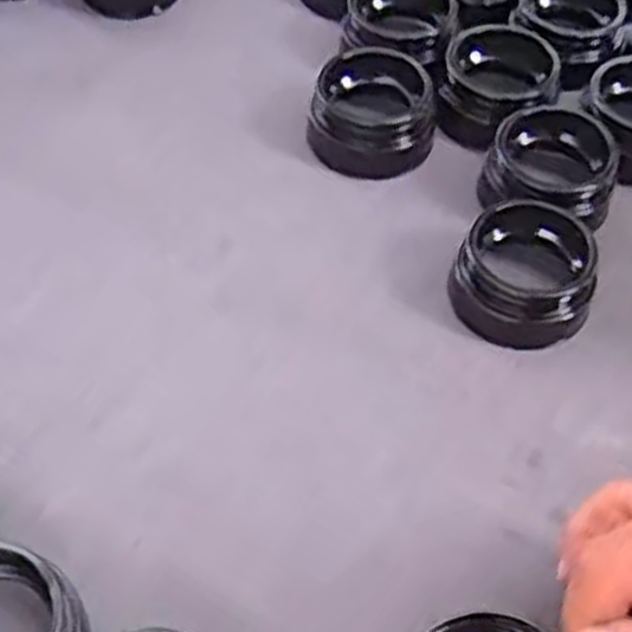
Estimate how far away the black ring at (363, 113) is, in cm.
50.7
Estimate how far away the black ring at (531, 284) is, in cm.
44.8
